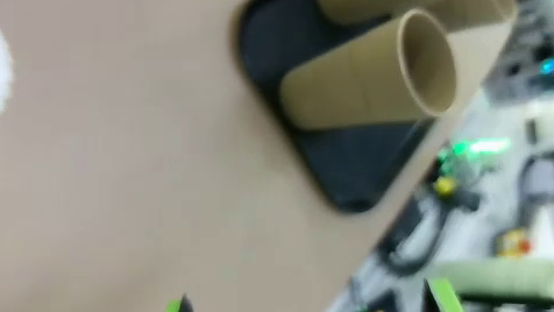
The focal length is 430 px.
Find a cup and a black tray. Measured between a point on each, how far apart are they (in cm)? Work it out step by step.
Cup: pixel (392, 76), depth ≈ 30.6 cm
Black tray: pixel (353, 163), depth ≈ 47.5 cm
Difference across the image ≈ 7.3 cm
Depth difference = 47.5 - 30.6 = 16.9 cm
Straight-line distance = √(difference across the image² + depth difference²) = √(7.3² + 16.9²) = 18.4 cm
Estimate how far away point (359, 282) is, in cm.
67.1
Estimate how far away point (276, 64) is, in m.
0.421
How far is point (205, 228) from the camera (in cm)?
36.3
